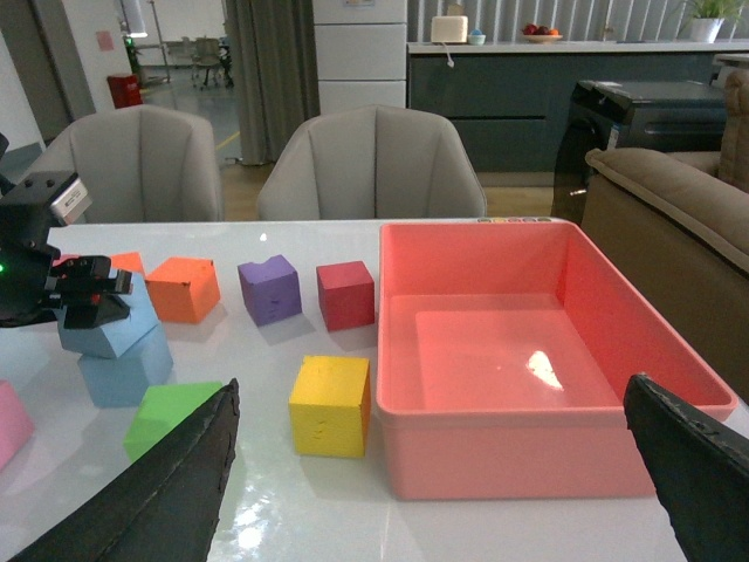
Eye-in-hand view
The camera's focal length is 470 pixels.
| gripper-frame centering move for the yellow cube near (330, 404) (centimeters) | left by 4.5, down by 20.0 |
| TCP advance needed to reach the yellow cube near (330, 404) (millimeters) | 201 |
